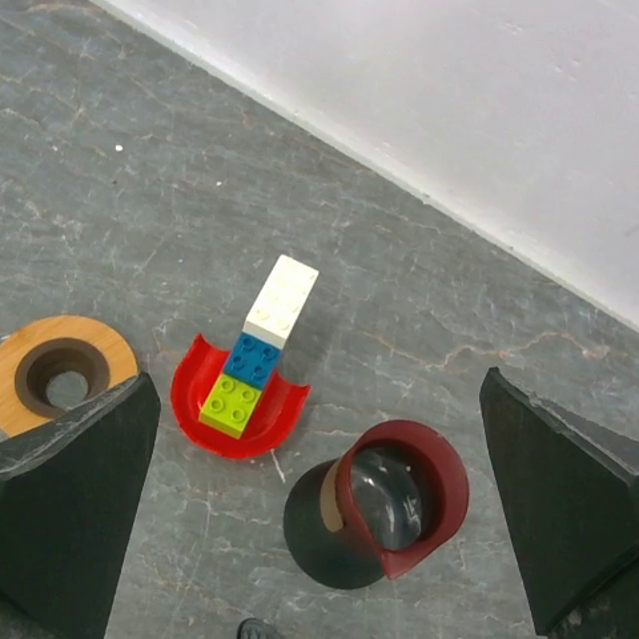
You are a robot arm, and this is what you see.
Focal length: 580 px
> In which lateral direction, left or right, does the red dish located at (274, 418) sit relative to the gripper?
left
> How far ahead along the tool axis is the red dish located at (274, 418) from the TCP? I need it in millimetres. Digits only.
132
